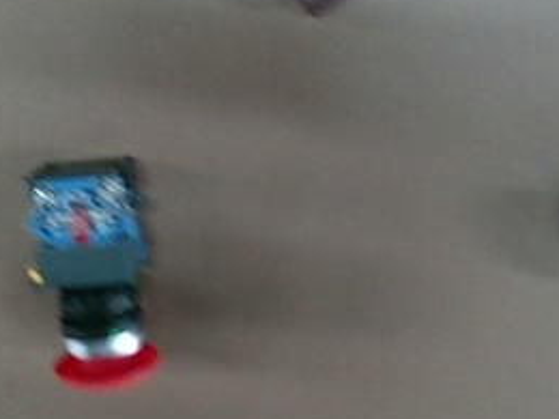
1. If I'm looking through this camera, how far away is the spot at <115, 102>? In centimeters, please. Digits only.
29.0
2. Where along the depth axis is the spot at <201, 181>, counting from the camera? In centimeters, please. Digits only.
30.0
3. Give me the range from the camera to the spot at <420, 312>. In centimeters, please. Digits only.
31.6
4. Estimate the distance from the camera to the spot at <61, 74>. In centimeters, please. Digits only.
28.7
5. What is the distance between the camera and the spot at <13, 41>? In centimeters, please. Digits only.
28.3
6. Estimate how far from the lens the spot at <407, 297> is. In centimeters, please. Digits only.
31.4
7. What is the Euclidean distance between the spot at <407, 297> and the spot at <201, 181>? In centimeters, please. Digits only.
8.9
